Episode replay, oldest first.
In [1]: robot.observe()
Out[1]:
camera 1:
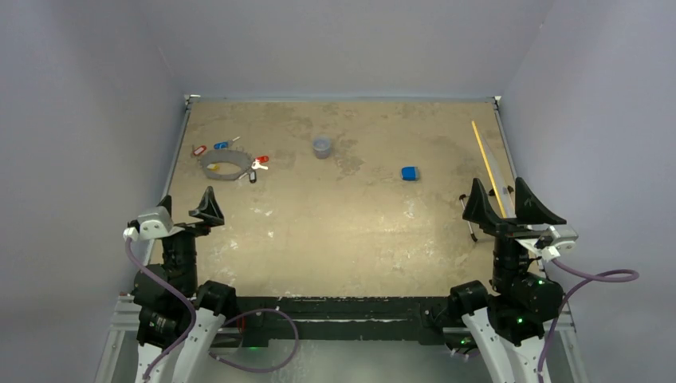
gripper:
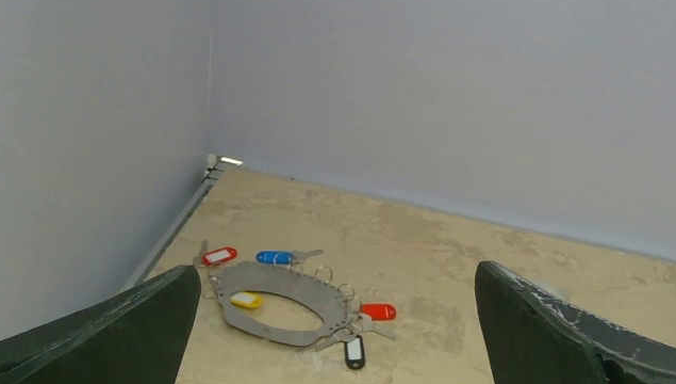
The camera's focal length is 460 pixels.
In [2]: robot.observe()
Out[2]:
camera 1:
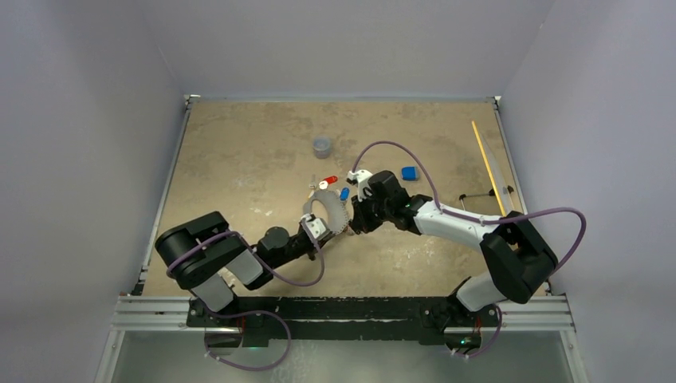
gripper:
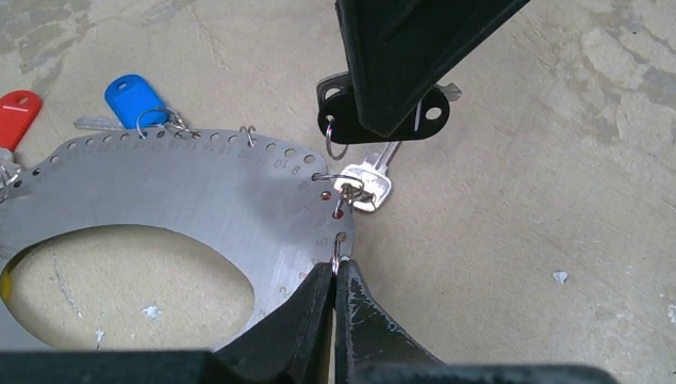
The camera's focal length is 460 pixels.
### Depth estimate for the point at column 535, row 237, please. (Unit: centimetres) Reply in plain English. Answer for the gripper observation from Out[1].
Approximately 75.2 cm.

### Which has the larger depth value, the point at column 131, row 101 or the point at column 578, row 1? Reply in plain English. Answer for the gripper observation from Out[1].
That would be the point at column 578, row 1.

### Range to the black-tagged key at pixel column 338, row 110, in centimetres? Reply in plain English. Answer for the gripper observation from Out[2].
Estimated at 16.0 cm.

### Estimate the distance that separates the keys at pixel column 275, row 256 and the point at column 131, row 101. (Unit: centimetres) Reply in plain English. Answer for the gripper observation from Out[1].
I get 25.3 cm.

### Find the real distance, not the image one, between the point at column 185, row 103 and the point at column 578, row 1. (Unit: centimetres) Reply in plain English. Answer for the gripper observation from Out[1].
They're about 56.8 cm apart.

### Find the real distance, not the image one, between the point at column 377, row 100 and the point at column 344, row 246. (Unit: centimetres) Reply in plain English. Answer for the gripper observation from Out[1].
roughly 24.0 cm

